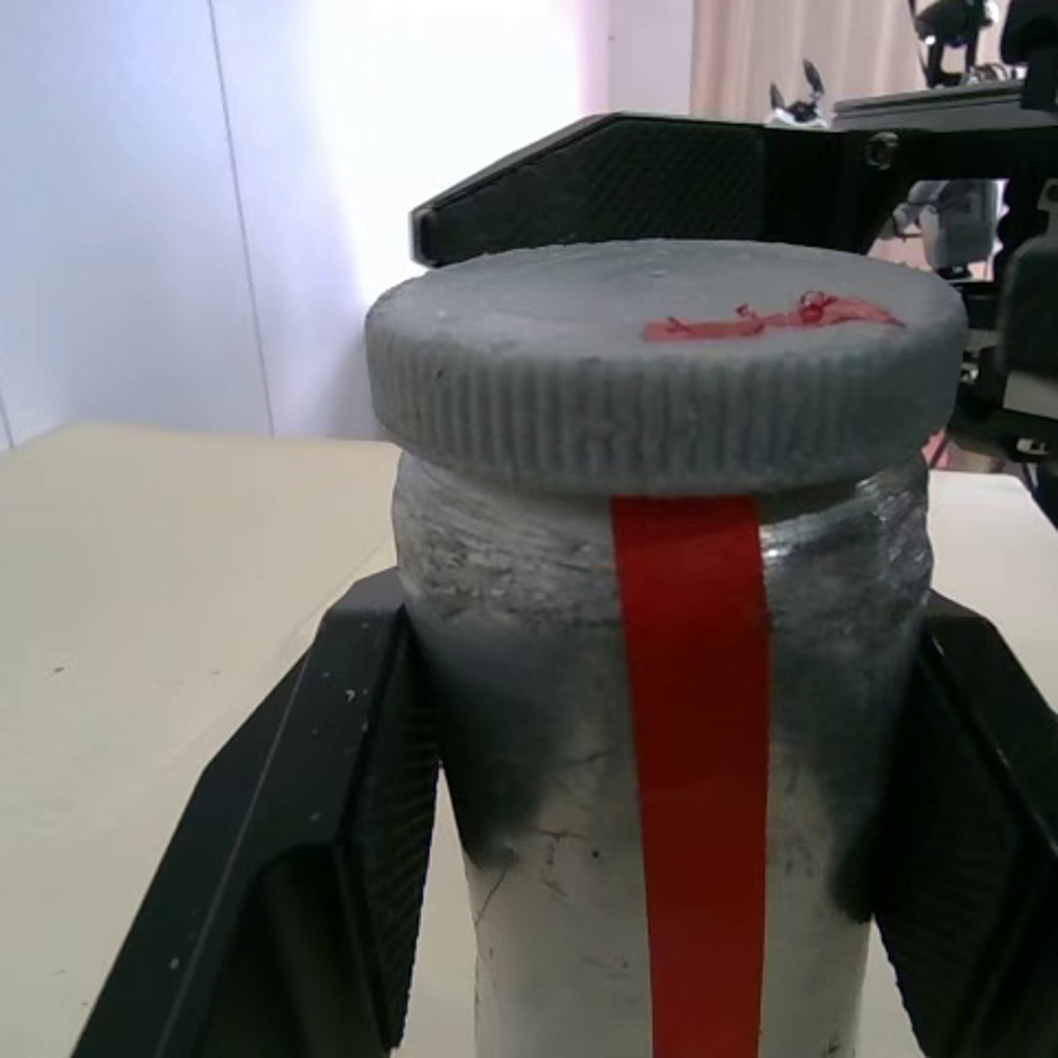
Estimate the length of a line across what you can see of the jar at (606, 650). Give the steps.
Actual size ≈ 4.0 cm
Opposite edges: (419, 650), (913, 650)
Size in pixels = 913 - 419 = 494 px
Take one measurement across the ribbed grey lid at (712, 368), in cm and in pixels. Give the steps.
Actual size ≈ 4.3 cm
Opposite edges: (371, 368), (957, 368)
Size in pixels = 957 - 371 = 586 px
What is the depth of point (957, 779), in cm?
6.4
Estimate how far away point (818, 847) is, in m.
0.069
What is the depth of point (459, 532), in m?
0.064
